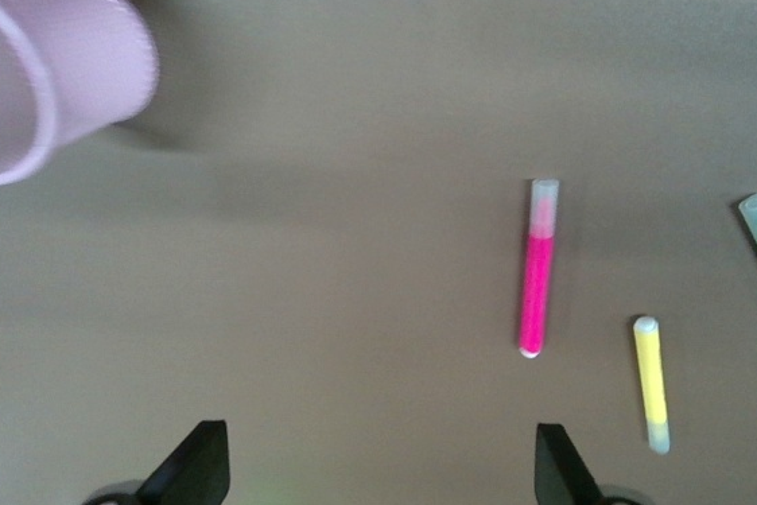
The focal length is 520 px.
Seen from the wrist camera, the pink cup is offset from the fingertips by 14.0 cm left.
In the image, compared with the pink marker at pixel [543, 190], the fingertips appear lower.
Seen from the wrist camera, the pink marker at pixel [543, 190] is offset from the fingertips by 8.8 cm right.
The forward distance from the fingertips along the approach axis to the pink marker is 15.9 cm.
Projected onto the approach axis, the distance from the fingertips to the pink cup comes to 7.4 cm.
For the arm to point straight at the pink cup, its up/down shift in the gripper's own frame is 14.6 cm up.
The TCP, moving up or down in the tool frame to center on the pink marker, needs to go 8.9 cm up.
